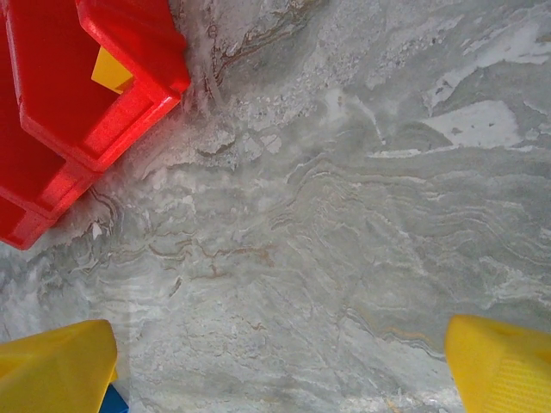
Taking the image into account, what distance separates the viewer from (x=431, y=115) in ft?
0.497

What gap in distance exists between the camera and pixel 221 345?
0.243m

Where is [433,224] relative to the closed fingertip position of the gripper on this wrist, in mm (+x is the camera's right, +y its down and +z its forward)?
(70, -27, 59)

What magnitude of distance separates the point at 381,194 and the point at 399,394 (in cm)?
9.9

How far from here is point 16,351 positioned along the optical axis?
7.2cm

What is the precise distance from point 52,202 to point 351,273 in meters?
0.308

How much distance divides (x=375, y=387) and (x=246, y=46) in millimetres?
216

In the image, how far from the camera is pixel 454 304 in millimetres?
148

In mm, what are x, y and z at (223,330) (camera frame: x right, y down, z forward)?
(-38, 89, 241)

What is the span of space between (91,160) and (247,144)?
5.56 inches

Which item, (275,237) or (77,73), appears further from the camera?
(77,73)

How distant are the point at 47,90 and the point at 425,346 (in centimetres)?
30.3

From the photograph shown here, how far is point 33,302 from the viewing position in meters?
0.501

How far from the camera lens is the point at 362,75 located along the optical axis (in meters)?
0.172

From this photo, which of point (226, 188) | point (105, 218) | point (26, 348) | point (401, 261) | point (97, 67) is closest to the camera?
point (26, 348)

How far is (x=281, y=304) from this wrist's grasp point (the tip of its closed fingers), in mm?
117

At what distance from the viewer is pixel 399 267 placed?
16.3 cm

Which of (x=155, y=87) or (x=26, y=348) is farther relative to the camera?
(x=155, y=87)

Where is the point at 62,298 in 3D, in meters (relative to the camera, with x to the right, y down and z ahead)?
(-0.277, 0.119, 0.431)

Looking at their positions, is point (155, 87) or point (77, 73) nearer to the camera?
point (155, 87)

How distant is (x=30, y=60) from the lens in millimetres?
251

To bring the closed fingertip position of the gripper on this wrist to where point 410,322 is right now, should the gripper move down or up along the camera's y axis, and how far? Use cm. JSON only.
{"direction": "down", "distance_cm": 2.0}

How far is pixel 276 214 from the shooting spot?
0.208 m

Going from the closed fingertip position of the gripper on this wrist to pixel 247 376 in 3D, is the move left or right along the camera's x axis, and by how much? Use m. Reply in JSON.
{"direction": "left", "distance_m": 0.021}

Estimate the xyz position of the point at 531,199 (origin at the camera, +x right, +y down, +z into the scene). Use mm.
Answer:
(99, -3, 130)

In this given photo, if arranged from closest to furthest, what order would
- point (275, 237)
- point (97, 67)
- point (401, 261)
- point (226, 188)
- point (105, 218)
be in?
point (401, 261)
point (275, 237)
point (226, 188)
point (97, 67)
point (105, 218)
